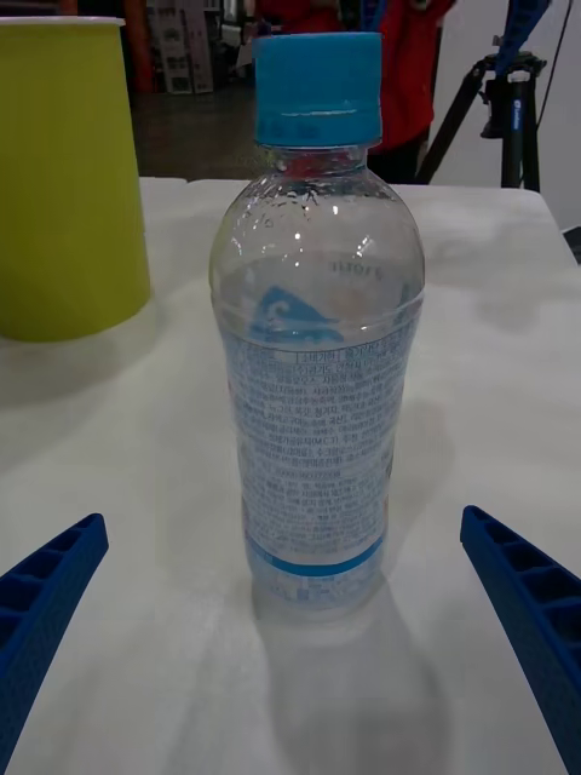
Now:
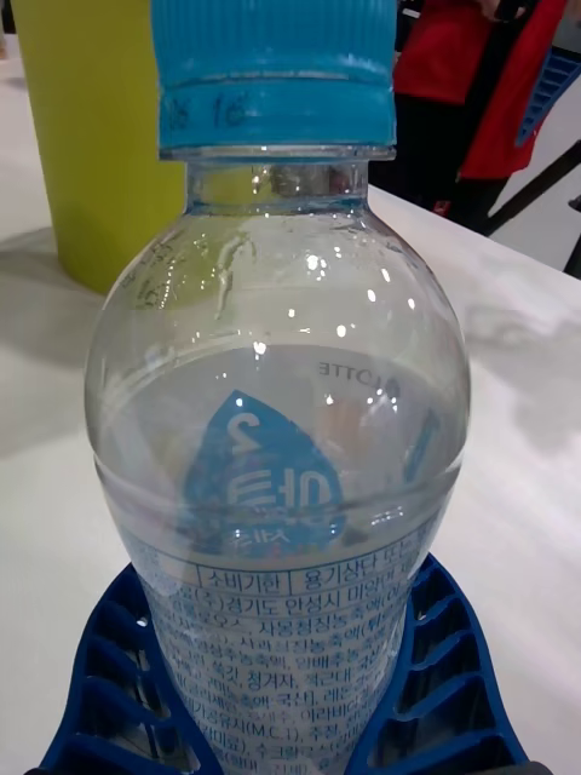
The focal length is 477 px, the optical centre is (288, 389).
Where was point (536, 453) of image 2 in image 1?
[506, 334]
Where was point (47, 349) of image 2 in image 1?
out of view
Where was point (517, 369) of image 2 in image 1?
[467, 274]
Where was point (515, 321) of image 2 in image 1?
[453, 238]
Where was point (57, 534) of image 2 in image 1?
[23, 546]
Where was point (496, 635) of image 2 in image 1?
[509, 498]
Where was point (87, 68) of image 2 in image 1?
out of view
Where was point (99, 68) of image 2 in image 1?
out of view
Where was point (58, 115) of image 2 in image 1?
out of view
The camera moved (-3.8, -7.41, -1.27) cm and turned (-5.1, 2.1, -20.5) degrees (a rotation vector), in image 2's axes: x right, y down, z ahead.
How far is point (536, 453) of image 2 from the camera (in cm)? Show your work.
Match in image 1: (506, 334)
Lens distortion: small
With the camera's turn undone = (506, 334) rotated by (5.1, -2.1, 20.5) degrees = (500, 369)
Disparity in y = 369 − 453 = -84 px
Pixels from centre = 369 − 389 = -20 px
Depth = (focal length × move down − pixels from centre × move ahead) / disparity = (477 × (-7.41) − (-20) × (-1.27)) / (-84) = (-3534.57 − 25.4) / (-84) = -3559.97 / (-84) = 42.4 cm
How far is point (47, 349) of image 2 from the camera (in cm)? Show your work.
Match in image 1: out of view, so can't triangulate
Depth by eye ≈ 35.7 cm
